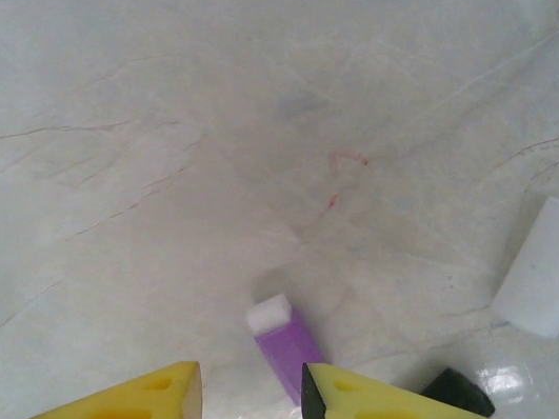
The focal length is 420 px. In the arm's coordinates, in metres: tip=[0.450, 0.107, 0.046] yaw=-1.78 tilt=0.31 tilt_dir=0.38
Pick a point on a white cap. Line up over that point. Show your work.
White cap: pixel (543, 268)
Where the gripper would land: (266, 336)
Error right in the image: about 0.065 m
Error up in the image: about 0.024 m
Image right, in the arm's axes = (cos(yaw), sin(yaw)) = (cos(-1.78), sin(-1.78)) = (-0.208, -0.978)
Image up, in the arm's axes = (-sin(yaw), cos(yaw)) = (0.978, -0.208)
Move = error right * image right + error up * image up = 0.065 * (-0.208, -0.978) + 0.024 * (0.978, -0.208) = (0.010, -0.069) m
New position = tip + move = (0.450, 0.107) + (0.010, -0.069) = (0.460, 0.038) m
Length of the move = sqrt(0.010^2 + (-0.069)^2) = 0.070 m
Lined up before moving (within 0.02 m)? 0.070 >= 0.02, so no
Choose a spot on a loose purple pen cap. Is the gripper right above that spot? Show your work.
Loose purple pen cap: pixel (287, 347)
Where the gripper would land: (266, 336)
Error right in the image: about 0.007 m
Error up in the image: about -0.003 m
Image right, in the arm's axes = (cos(yaw), sin(yaw)) = (cos(-1.78), sin(-1.78)) = (-0.208, -0.978)
Image up, in the arm's axes = (-sin(yaw), cos(yaw)) = (0.978, -0.208)
Move = error right * image right + error up * image up = 0.007 * (-0.208, -0.978) + (-0.003) * (0.978, -0.208) = (-0.004, -0.006) m
New position = tip + move = (0.450, 0.107) + (-0.004, -0.006) = (0.446, 0.101) m
Length of the move = sqrt((-0.004)^2 + (-0.006)^2) = 0.007 m
Lined up (within 0.02 m)? 0.007 < 0.02, so yes
